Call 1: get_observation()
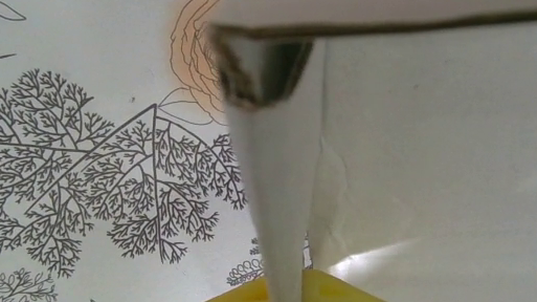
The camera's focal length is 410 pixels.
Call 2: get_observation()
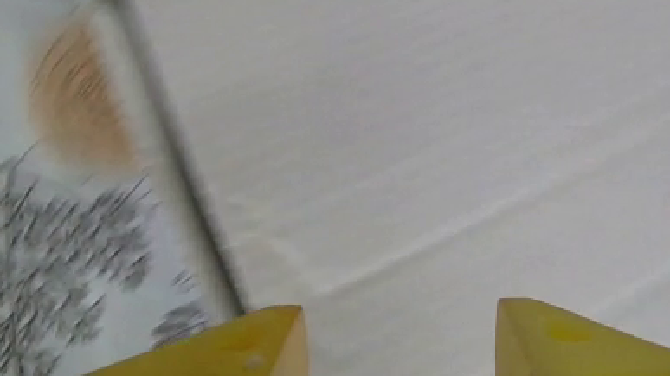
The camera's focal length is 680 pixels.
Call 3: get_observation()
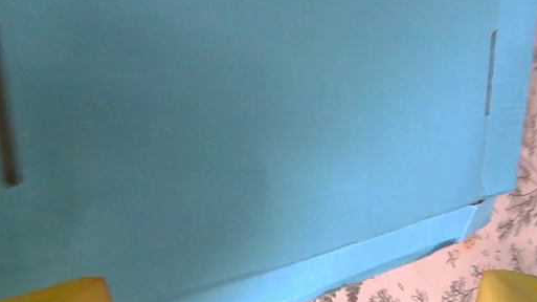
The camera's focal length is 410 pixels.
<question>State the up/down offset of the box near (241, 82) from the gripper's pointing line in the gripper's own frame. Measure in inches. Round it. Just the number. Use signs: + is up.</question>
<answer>1</answer>
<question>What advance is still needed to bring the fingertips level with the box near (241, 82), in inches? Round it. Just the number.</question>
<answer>3</answer>
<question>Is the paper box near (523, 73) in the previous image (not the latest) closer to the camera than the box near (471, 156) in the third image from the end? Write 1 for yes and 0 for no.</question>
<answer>0</answer>
